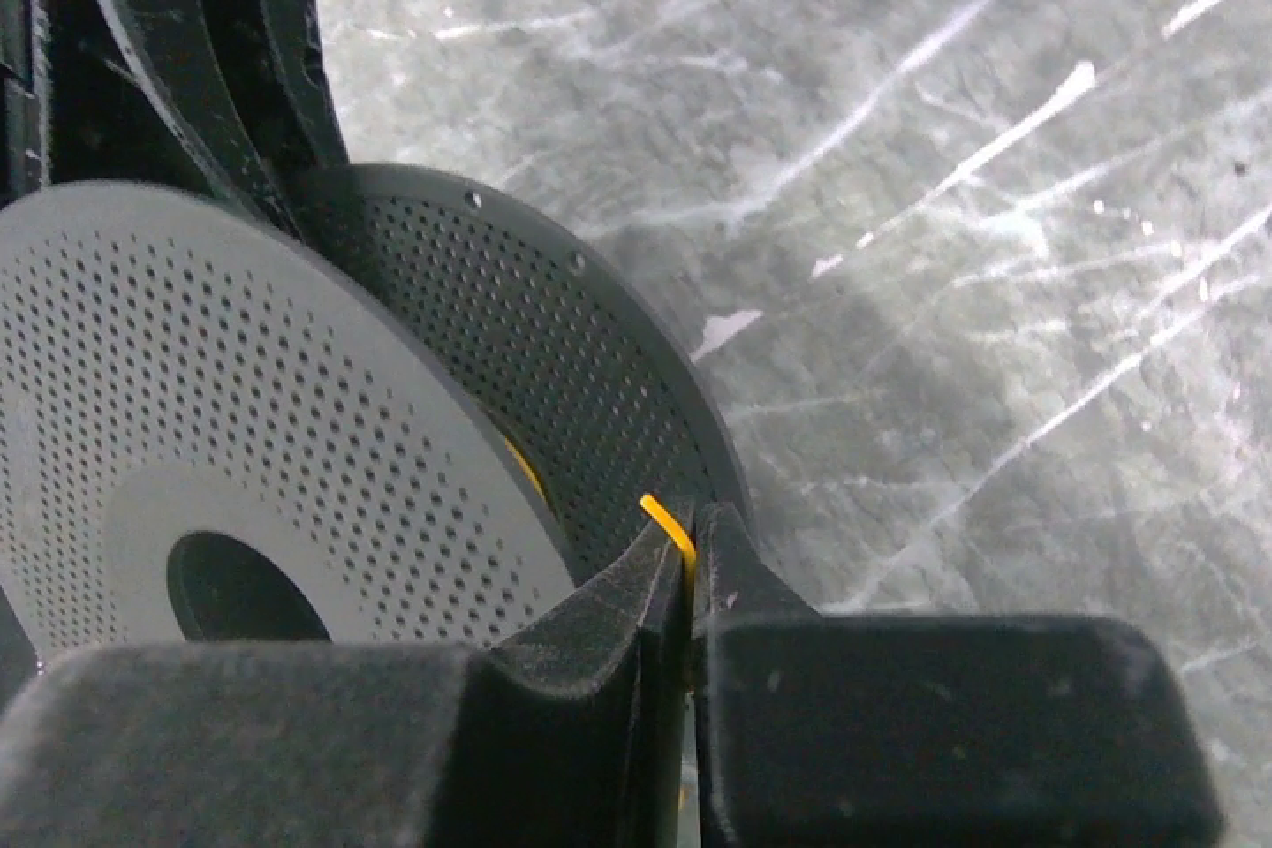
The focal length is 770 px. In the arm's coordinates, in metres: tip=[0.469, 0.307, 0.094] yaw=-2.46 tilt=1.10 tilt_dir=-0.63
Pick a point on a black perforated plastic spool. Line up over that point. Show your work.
Black perforated plastic spool: pixel (522, 310)
Where the gripper would land: (836, 528)
Gap right in the image ~ -0.054 m
Gap up in the image ~ 0.052 m
Image right, in the arm's axes = (cos(yaw), sin(yaw)) = (cos(-2.46), sin(-2.46)) = (-0.777, -0.630)
Image up, in the arm's axes = (-sin(yaw), cos(yaw)) = (0.630, -0.777)
Move = gap right * image right + gap up * image up = -0.054 * (-0.777, -0.630) + 0.052 * (0.630, -0.777) = (0.075, -0.006) m
New position = tip + move = (0.469, 0.307) + (0.075, -0.006) = (0.544, 0.301) m
Distance to move = sqrt(0.075**2 + (-0.006)**2) = 0.075 m
Already lined up (within 0.02 m)? 0.075 >= 0.02, so no
